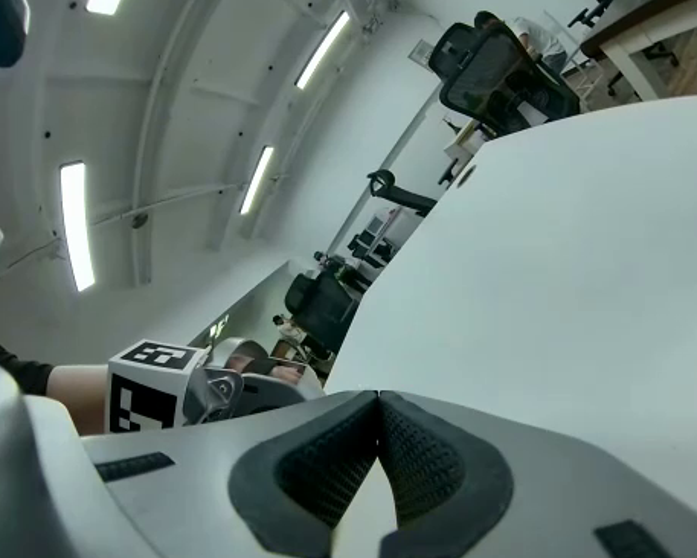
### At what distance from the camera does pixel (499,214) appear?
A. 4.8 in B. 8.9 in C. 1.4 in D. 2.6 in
B

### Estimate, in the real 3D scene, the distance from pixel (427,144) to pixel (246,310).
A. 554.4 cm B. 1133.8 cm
A

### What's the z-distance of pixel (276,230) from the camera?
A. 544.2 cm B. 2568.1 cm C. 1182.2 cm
A

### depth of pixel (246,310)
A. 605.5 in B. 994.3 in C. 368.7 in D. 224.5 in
D

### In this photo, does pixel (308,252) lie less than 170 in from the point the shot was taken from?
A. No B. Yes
A

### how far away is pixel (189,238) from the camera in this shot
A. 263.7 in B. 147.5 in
B

